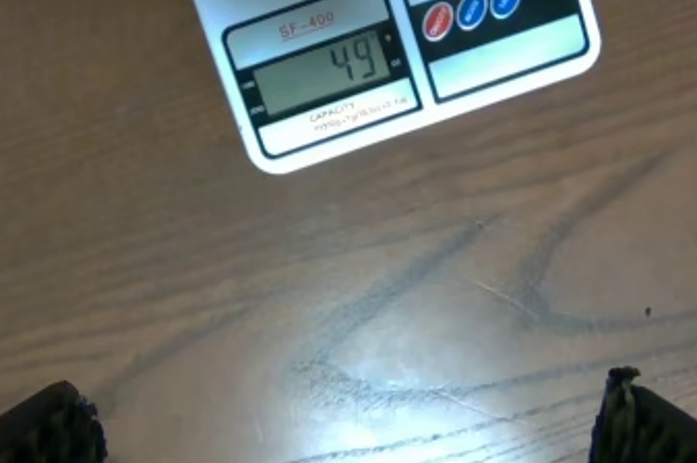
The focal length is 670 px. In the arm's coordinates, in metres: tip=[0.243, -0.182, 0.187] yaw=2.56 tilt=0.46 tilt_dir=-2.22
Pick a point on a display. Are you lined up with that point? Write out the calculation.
Display: pixel (336, 67)
Spot straight below the gripper: (330, 267)
Offset right in the picture ≈ 0.001 m
Offset up in the picture ≈ 0.083 m
Picture right, in the arm's axes = (cos(yaw), sin(yaw)) = (cos(2.56), sin(2.56)) = (-0.836, 0.549)
Picture up, in the arm's axes = (-sin(yaw), cos(yaw)) = (-0.549, -0.836)
Move = offset right × picture right + offset up × picture up = 0.001 × (-0.836, 0.549) + 0.083 × (-0.549, -0.836) = (-0.046, -0.069) m
Goal = tip + move = (0.243, -0.182) + (-0.046, -0.069) = (0.197, -0.251) m
Distance to move = √((-0.046)² + (-0.069)²) = 0.083 m
Lined up (within 0.02 m)? 0.083 ≥ 0.02, so no
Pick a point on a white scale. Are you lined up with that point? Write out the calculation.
White scale: pixel (406, 15)
Spot straight below the gripper: (330, 267)
Offset right in the picture ≈ 0.029 m
Offset up in the picture ≈ 0.104 m
Picture right, in the arm's axes = (cos(yaw), sin(yaw)) = (cos(2.56), sin(2.56)) = (-0.836, 0.549)
Picture up, in the arm's axes = (-sin(yaw), cos(yaw)) = (-0.549, -0.836)
Move = offset right × picture right + offset up × picture up = 0.029 × (-0.836, 0.549) + 0.104 × (-0.549, -0.836) = (-0.081, -0.071) m
Goal = tip + move = (0.243, -0.182) + (-0.081, -0.071) = (0.162, -0.253) m
Distance to move = √((-0.081)² + (-0.071)²) = 0.108 m
Lined up (within 0.02 m)? 0.108 ≥ 0.02, so no
